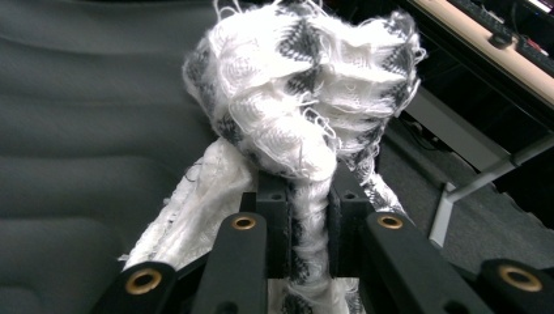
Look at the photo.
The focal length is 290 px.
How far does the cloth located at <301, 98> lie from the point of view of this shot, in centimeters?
~8.8 centimeters.
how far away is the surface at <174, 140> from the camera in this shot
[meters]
~0.321 meters.
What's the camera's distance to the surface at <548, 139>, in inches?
~44.8 inches.
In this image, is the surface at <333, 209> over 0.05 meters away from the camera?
Yes.
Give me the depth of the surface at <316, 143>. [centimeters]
~8.6 centimeters.
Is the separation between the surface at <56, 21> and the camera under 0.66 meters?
Yes.
